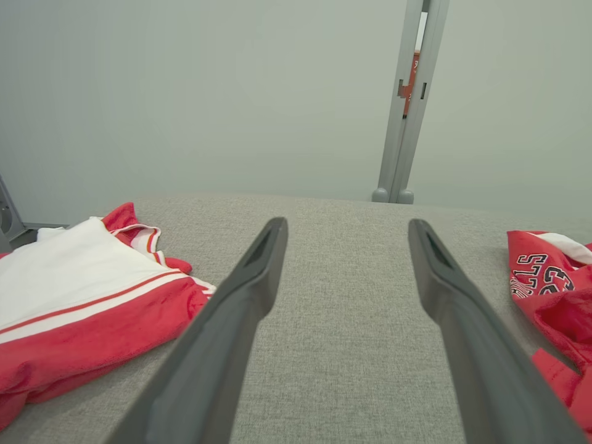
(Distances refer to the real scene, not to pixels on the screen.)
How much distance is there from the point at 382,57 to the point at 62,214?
896mm

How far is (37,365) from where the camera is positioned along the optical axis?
0.177 meters

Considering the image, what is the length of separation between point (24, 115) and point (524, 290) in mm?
992

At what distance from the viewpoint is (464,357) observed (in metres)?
0.062

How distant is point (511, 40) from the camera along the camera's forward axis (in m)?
0.539

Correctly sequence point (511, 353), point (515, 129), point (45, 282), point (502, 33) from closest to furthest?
1. point (511, 353)
2. point (45, 282)
3. point (502, 33)
4. point (515, 129)

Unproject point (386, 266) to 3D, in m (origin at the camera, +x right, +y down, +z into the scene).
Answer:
(0.089, 0.044, 0.289)

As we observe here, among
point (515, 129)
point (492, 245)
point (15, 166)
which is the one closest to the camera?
point (492, 245)

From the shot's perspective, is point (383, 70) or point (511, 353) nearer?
point (511, 353)

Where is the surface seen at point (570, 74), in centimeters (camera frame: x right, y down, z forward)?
(59.1, -32.0, 55.4)

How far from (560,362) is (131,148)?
0.841m

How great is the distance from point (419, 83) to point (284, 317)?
590 mm

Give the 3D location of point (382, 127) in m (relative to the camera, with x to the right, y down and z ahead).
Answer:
(0.198, -0.216, 0.664)

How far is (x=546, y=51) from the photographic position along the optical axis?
0.540m

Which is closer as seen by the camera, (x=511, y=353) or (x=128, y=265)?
(x=511, y=353)

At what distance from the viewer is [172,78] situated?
0.655m

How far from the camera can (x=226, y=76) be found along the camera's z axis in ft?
2.107

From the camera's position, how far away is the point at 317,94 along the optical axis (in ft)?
2.105

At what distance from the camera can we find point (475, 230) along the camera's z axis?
35.3 centimetres

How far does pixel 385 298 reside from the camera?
0.254m

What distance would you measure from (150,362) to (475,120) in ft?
2.394

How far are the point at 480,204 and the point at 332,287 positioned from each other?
0.657 meters

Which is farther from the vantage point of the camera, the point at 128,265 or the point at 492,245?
the point at 492,245
